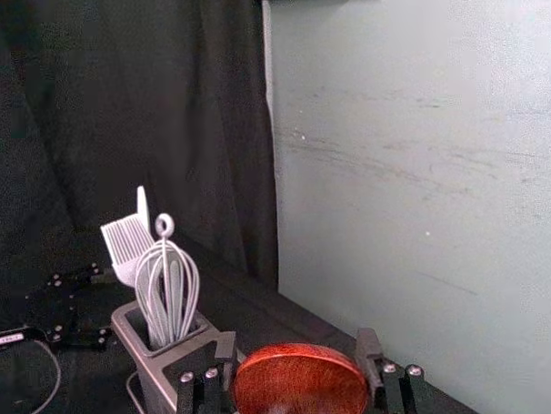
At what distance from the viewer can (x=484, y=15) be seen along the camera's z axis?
529 millimetres

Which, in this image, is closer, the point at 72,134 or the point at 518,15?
the point at 518,15

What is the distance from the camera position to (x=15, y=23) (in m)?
0.611

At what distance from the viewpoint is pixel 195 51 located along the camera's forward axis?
0.779m

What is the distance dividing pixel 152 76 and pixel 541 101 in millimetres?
698

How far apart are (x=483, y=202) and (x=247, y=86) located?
0.547 m

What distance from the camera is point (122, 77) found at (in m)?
0.731

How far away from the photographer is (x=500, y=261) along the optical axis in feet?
1.998

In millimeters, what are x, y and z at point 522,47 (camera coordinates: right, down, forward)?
(349, -225, 508)

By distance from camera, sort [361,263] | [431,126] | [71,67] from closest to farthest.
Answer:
[431,126]
[71,67]
[361,263]

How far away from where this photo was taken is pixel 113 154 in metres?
0.779

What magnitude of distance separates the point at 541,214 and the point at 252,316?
47.0cm

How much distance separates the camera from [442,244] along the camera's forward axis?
2.211 ft

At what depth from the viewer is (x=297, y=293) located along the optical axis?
1.033 metres

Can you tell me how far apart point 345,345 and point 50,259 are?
23.99 inches

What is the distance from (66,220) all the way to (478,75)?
0.833 meters

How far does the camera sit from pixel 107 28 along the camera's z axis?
0.689 m

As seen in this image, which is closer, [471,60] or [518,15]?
[518,15]

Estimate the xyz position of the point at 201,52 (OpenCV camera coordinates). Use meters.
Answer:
(-0.162, -0.339, 0.786)

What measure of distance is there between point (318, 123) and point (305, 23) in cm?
20.7

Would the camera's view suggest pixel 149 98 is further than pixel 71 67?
Yes

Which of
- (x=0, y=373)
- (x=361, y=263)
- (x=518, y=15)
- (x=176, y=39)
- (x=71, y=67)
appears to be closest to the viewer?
(x=0, y=373)

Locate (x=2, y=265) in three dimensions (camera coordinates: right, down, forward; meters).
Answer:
(-0.546, 0.117, 0.703)
